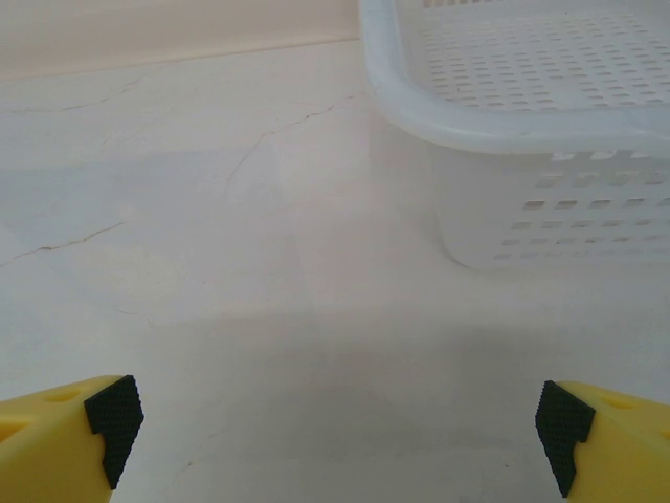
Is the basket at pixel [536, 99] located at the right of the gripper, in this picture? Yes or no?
yes
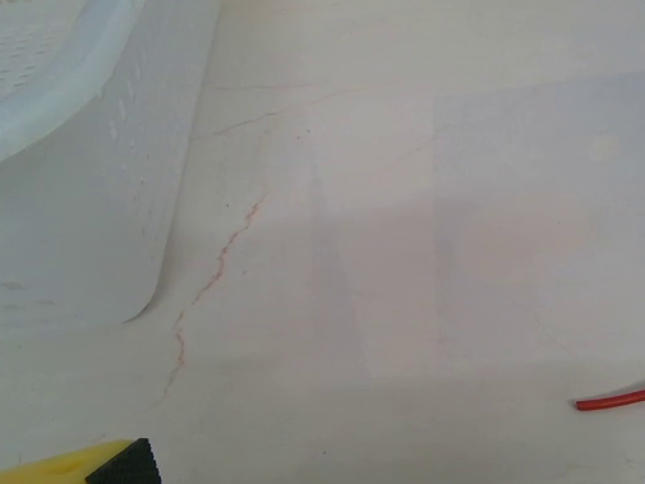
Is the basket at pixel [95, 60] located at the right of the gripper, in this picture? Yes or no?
no
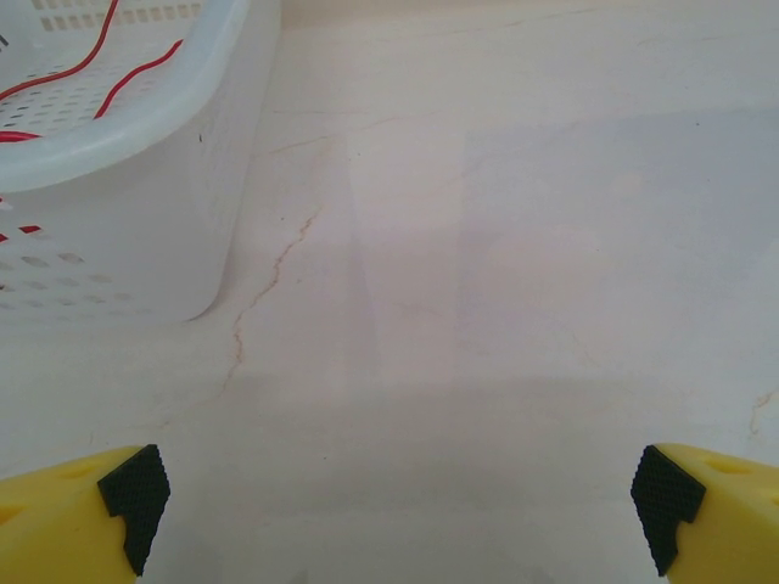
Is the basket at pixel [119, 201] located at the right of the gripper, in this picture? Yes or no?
no
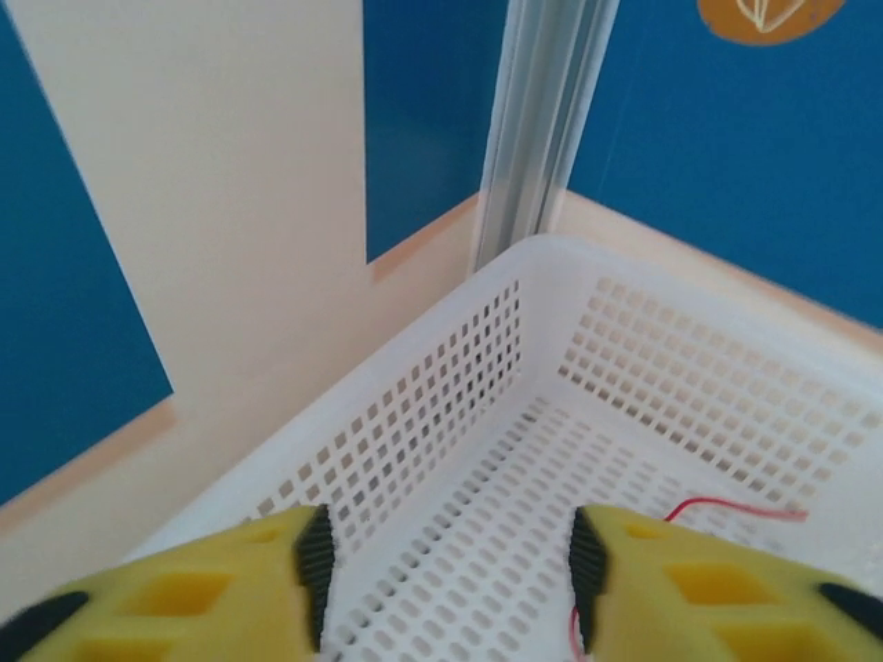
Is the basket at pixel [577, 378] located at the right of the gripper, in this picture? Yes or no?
yes
